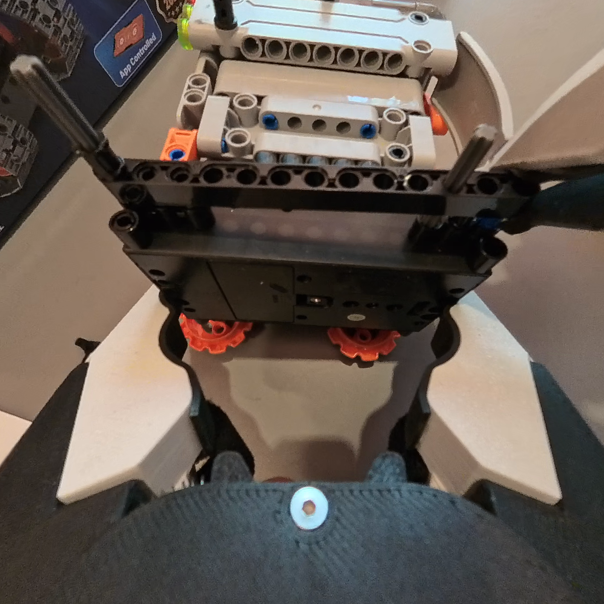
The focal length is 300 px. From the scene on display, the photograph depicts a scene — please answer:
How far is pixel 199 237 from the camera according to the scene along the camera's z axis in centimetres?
8.6

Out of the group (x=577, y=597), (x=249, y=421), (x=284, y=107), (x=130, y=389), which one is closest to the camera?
(x=577, y=597)

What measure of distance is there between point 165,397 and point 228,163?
0.057 metres

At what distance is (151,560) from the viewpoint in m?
0.045

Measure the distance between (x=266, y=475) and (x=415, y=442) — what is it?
0.115 metres

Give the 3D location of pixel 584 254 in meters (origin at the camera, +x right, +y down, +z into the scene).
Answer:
(0.165, -0.028, 0.171)

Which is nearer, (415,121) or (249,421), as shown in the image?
(415,121)

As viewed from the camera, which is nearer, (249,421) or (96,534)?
(96,534)

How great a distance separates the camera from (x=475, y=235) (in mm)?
82

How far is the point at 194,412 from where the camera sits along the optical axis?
0.230ft

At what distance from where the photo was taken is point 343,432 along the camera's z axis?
16.3cm

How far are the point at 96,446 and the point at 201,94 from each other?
10.2 cm

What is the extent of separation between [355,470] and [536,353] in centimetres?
11.7

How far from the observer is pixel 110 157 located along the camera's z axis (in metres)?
0.070

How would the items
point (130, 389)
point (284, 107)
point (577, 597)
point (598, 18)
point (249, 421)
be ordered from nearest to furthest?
point (577, 597)
point (130, 389)
point (284, 107)
point (249, 421)
point (598, 18)

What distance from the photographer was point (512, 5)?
21.3 cm

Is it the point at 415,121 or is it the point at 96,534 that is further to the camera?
the point at 415,121

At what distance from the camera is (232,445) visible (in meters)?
0.164

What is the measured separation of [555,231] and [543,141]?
0.510 feet

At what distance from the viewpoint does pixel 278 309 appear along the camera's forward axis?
0.118 m

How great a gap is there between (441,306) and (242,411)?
0.119 metres

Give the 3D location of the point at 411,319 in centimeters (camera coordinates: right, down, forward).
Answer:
(4.3, 0.7, 11.8)

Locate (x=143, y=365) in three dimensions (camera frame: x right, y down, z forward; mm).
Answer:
(-42, 17, 82)
